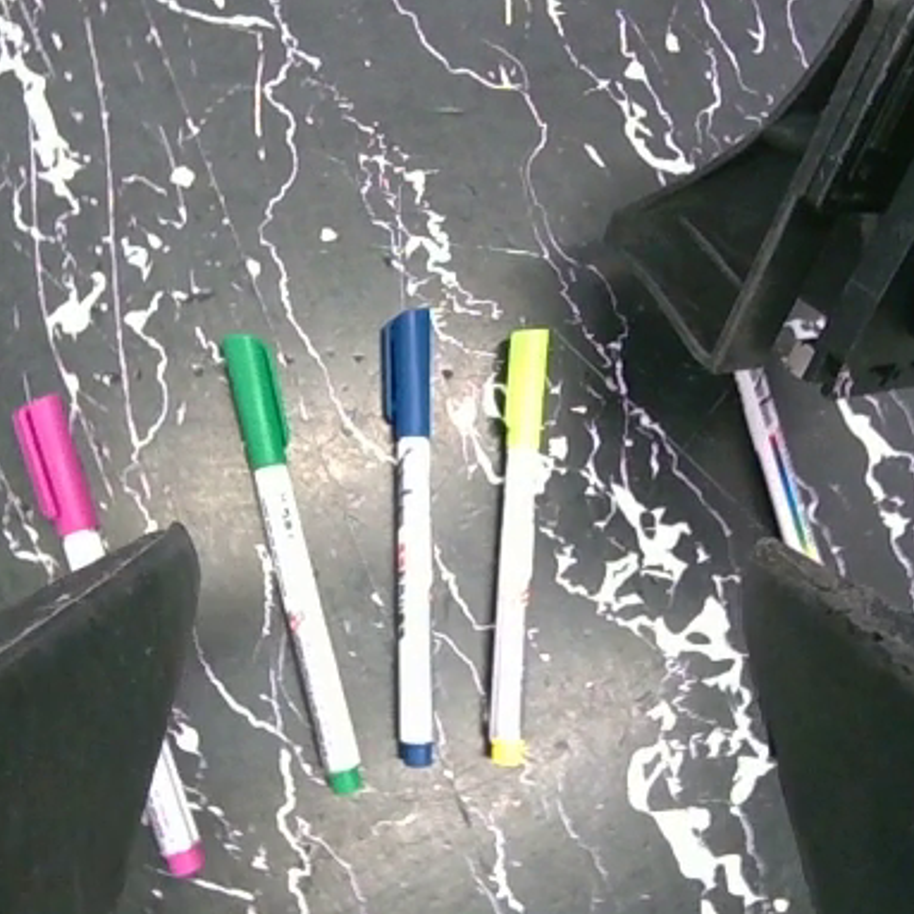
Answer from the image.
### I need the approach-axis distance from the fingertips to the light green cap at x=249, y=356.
120 millimeters

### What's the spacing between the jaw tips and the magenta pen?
168 millimeters

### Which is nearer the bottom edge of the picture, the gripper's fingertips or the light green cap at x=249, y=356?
the gripper's fingertips

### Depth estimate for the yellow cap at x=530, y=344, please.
308 millimeters

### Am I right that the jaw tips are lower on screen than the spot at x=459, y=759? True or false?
false

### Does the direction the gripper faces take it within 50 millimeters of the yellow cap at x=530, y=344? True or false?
false

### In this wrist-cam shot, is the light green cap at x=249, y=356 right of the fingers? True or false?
false

